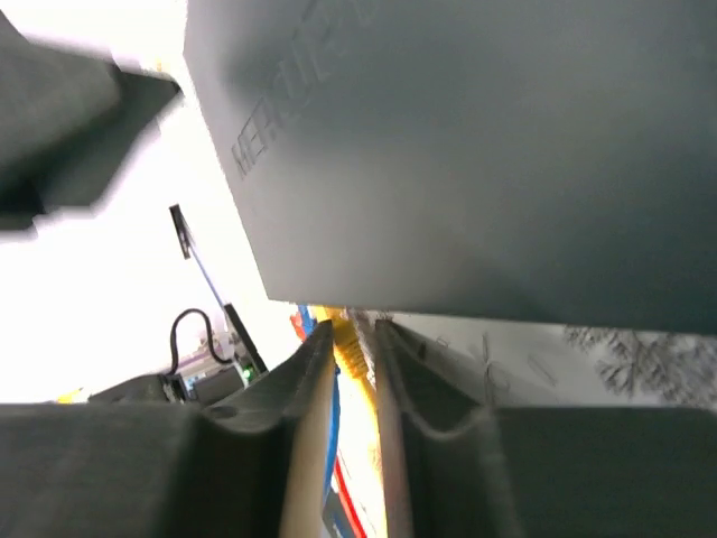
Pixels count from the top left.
- closest to cam between the spot at (350, 348) and the point at (472, 258)? Tell me briefly.
- The point at (472, 258), it seems.
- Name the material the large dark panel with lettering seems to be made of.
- Probably plastic.
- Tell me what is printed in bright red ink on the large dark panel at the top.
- The lettering isn't red; it's dark grey like the panel.
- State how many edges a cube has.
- A cube has twelve edges.
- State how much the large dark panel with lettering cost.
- Can't tell from the photo.
